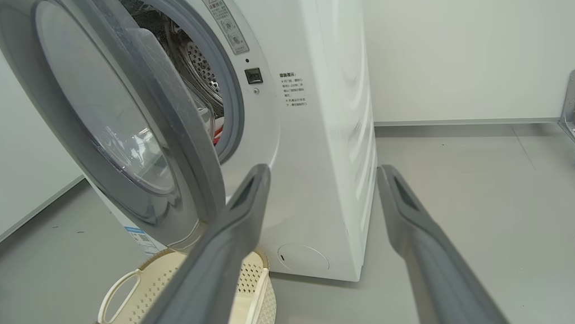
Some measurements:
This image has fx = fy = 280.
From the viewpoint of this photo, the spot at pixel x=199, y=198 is 0.288 m away.
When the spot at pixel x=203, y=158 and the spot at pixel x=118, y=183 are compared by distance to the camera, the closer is the spot at pixel x=203, y=158.
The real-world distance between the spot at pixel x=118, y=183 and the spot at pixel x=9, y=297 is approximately 0.606 m.
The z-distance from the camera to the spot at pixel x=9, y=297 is 0.788 m.
